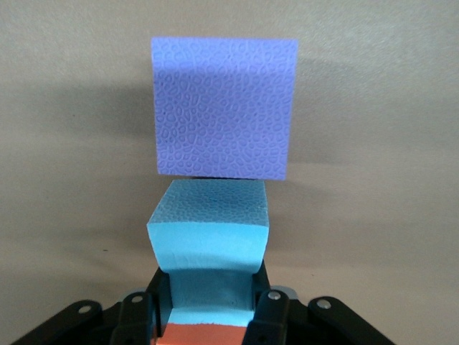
1. if the fingers only open to 100 millimetres, is the purple block @ (224, 90) too wide for them?
no
2. Against the orange block @ (177, 334) as a reference, what is the depth of the purple block @ (224, 90) relative to the camera? Answer farther or closer.
closer
3. To head to the orange block @ (177, 334), should the purple block @ (224, 90) move down or up in the image?
down
